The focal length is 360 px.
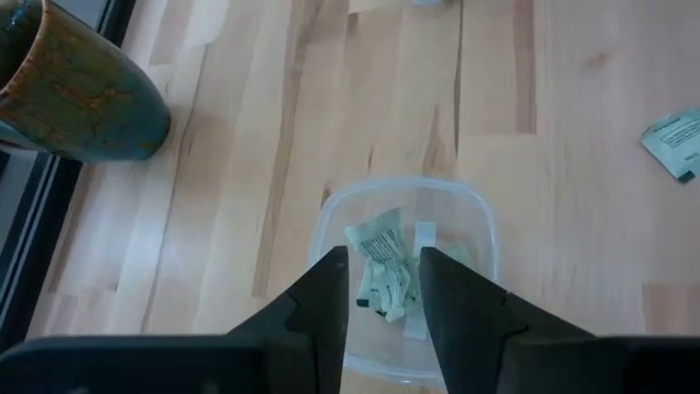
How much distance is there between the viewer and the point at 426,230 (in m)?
0.205

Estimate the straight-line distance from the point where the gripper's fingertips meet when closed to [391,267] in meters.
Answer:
0.073

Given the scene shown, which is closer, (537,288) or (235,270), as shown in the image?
(537,288)

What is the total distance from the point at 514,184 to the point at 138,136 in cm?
27.6

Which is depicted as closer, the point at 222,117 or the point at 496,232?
the point at 496,232

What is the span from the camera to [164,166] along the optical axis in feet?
0.988

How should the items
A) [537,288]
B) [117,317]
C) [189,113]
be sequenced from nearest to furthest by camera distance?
[537,288] → [117,317] → [189,113]

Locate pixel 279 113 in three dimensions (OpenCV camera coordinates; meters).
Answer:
(-0.057, -0.067, 0.272)

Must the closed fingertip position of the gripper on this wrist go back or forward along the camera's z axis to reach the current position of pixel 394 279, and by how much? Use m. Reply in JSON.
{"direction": "forward", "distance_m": 0.072}

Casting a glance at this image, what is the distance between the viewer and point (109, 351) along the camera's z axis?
35 mm

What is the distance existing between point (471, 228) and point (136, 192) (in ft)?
0.910

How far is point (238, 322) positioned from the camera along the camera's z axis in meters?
0.233

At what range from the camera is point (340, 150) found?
243 mm

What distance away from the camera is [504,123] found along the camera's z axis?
0.682ft

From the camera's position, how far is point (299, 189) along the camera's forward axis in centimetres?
24.6

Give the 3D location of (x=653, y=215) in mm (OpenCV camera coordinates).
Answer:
(145, 7, 169)

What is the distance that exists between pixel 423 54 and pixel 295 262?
0.164 meters

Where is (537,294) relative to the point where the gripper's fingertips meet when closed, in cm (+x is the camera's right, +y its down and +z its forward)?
(8.2, 2.8, 6.7)

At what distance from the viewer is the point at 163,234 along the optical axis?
0.280 m

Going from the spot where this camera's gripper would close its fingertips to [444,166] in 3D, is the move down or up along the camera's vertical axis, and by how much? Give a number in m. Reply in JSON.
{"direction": "up", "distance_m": 0.039}

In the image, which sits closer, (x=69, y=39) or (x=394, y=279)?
(x=394, y=279)

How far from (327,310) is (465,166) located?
0.533 feet

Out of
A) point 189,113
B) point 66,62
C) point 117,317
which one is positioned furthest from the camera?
point 189,113

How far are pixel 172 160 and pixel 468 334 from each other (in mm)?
296

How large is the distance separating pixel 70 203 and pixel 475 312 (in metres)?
0.395

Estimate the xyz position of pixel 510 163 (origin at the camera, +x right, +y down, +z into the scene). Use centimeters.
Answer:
(8.9, -2.1, 20.0)

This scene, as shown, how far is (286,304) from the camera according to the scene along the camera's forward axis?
0.228 ft
